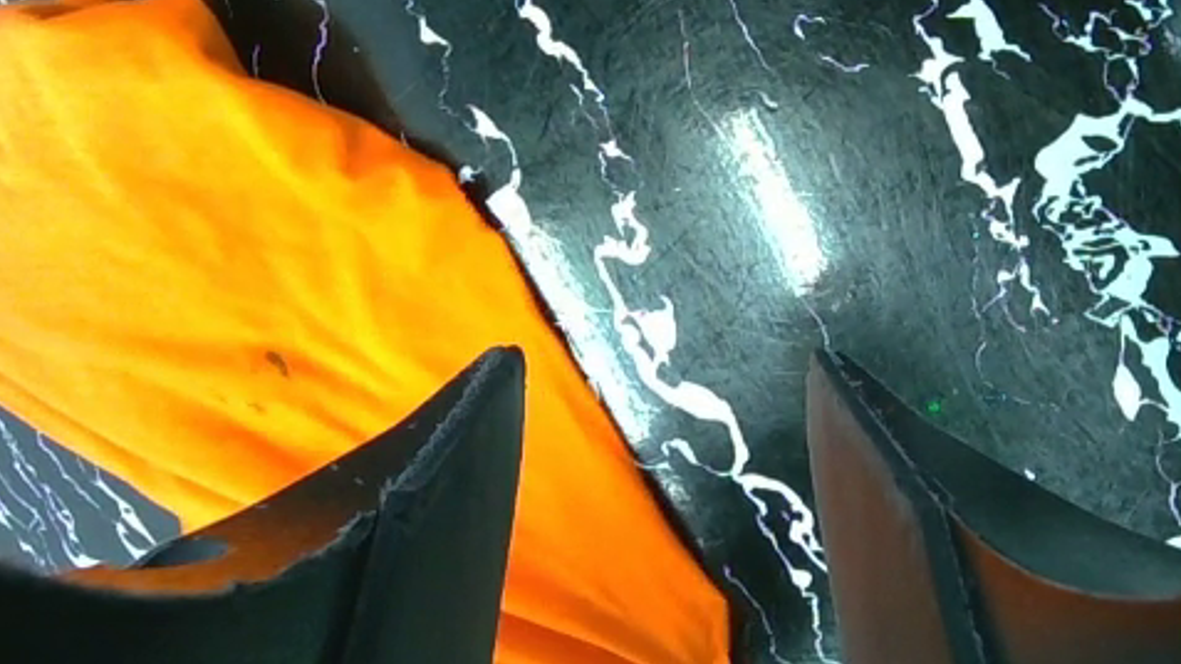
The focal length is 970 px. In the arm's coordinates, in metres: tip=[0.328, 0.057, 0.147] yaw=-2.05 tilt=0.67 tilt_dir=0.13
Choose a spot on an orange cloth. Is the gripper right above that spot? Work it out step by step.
Orange cloth: pixel (194, 268)
Where the gripper would land: (873, 165)
Offset right in the image ≈ -0.240 m
Offset up in the image ≈ -0.056 m
Image right, in the arm's axes = (cos(yaw), sin(yaw)) = (cos(-2.05), sin(-2.05)) = (-0.461, -0.887)
Image up, in the arm's axes = (-sin(yaw), cos(yaw)) = (0.887, -0.461)
Move = offset right × image right + offset up × image up = -0.240 × (-0.461, -0.887) + (-0.056) × (0.887, -0.461) = (0.061, 0.239) m
Target = tip + move = (0.328, 0.057) + (0.061, 0.239) = (0.389, 0.296) m
Length of the move = √(0.061² + 0.239²) = 0.247 m
Lined up (within 0.02 m)? 0.247 ≥ 0.02, so no
